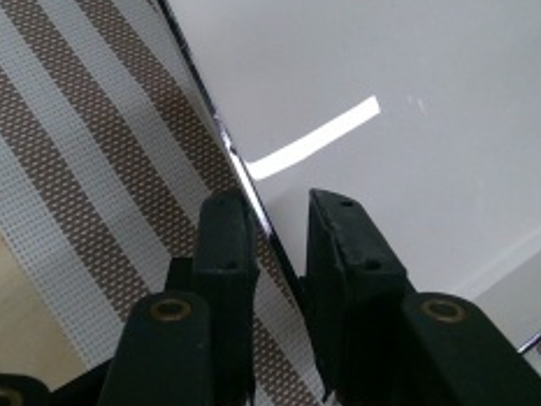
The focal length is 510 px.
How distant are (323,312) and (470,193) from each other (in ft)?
0.24

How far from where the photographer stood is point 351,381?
7.7 centimetres

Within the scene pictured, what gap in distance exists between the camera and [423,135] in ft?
0.44

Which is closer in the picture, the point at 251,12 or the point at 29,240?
the point at 251,12

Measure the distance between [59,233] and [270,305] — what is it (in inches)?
2.62

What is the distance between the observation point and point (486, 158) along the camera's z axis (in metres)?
0.14

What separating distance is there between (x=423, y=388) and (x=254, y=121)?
0.217ft

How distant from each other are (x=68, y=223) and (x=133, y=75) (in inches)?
2.18

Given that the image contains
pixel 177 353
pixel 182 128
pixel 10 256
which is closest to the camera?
pixel 177 353

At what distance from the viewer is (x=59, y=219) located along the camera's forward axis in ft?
0.47

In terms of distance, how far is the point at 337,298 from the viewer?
78 millimetres

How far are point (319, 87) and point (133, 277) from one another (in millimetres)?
75

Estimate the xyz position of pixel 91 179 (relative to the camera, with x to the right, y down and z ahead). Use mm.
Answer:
(-54, -7, 150)

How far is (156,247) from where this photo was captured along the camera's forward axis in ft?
0.49

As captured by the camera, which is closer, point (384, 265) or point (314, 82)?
point (384, 265)

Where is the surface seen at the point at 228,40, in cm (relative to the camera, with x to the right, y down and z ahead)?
(-0.9, -3.5, 10.9)

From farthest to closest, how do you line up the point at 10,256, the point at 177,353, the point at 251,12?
the point at 10,256 → the point at 251,12 → the point at 177,353

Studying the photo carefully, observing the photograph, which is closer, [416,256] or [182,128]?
[416,256]

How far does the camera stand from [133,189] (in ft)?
0.50

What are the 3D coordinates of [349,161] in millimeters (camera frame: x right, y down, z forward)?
(18, -10, 121)

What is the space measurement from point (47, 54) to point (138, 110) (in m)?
0.03

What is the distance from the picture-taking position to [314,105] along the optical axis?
0.12 m

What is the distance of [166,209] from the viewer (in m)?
0.15
